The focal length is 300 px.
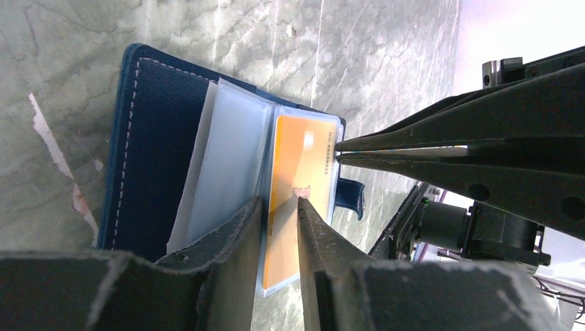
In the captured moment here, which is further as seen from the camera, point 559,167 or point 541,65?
point 541,65

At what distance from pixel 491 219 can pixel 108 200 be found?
1.336 feet

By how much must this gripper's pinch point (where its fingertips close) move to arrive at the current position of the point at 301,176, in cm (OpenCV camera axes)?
(1.1, -1.3, 0.6)

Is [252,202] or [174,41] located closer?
[174,41]

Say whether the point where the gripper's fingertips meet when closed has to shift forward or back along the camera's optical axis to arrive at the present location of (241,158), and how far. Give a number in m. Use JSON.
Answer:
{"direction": "back", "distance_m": 0.026}

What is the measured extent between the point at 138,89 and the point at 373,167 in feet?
0.388

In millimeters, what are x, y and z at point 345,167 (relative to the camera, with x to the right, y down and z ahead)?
(43, 0, 237)

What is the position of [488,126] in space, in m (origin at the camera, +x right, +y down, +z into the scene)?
(0.077, -0.016, 0.115)

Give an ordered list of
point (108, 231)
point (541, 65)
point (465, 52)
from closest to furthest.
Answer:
point (108, 231) < point (541, 65) < point (465, 52)

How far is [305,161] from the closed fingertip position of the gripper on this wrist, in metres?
0.026

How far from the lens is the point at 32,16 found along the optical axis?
0.247ft

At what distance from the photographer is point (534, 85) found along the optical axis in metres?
0.099

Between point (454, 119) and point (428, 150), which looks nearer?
point (454, 119)

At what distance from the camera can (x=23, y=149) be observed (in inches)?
3.07

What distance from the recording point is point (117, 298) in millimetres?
32

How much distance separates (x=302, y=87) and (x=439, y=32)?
328mm

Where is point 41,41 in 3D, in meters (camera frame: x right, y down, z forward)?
(-0.066, -0.033, 0.077)

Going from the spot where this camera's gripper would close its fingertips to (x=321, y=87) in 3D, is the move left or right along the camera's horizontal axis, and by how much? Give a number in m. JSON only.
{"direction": "right", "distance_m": 0.025}

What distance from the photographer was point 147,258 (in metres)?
0.108

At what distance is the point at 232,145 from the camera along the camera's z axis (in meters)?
0.115

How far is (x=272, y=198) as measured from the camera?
0.141m

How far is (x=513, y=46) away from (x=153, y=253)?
0.645m

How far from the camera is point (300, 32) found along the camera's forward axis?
163 mm

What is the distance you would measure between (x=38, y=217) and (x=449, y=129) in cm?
15.0

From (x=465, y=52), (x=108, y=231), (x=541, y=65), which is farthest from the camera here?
(x=465, y=52)

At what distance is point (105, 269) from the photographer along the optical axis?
0.108ft
